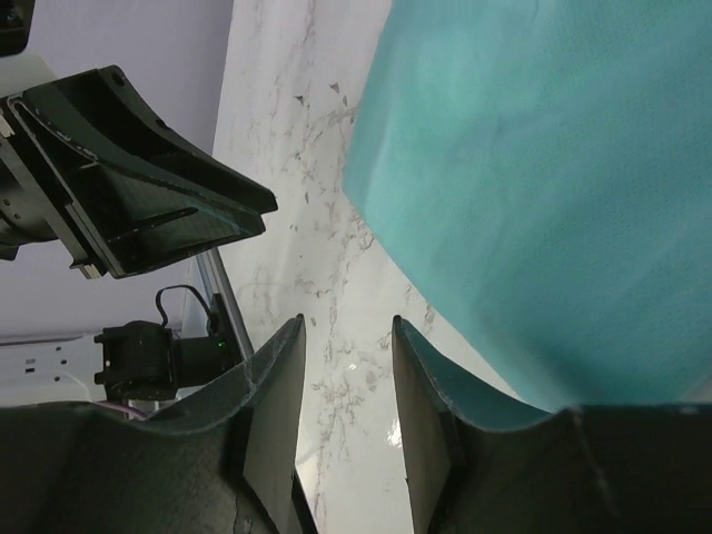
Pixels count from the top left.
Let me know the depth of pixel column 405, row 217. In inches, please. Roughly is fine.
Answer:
Roughly 8 in from the viewpoint.
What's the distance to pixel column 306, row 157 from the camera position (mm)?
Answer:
368 mm or so.
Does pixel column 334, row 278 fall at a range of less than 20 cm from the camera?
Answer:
no
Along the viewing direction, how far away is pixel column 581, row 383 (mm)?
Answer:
About 143 mm.
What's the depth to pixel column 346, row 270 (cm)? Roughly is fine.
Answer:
Close to 31 cm.
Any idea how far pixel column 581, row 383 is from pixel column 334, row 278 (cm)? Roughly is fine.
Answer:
Roughly 21 cm in a straight line.
